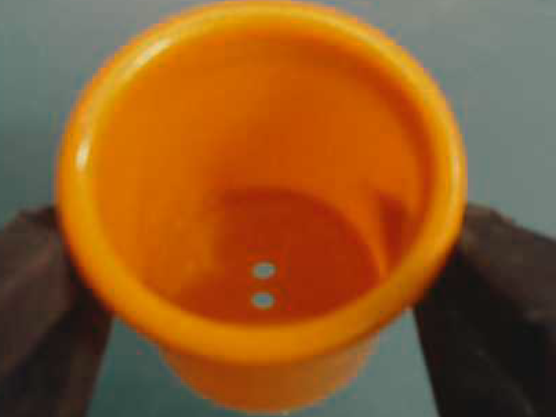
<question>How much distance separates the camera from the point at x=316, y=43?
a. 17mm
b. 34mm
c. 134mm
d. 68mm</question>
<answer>c. 134mm</answer>
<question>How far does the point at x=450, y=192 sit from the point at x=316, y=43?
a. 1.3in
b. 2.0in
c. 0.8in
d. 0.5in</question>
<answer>a. 1.3in</answer>
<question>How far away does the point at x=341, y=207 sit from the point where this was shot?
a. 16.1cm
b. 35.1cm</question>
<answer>a. 16.1cm</answer>
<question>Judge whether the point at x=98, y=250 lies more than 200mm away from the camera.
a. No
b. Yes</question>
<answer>a. No</answer>
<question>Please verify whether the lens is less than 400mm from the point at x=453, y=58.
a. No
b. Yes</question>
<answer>b. Yes</answer>
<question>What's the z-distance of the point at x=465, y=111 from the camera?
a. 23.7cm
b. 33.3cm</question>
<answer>a. 23.7cm</answer>
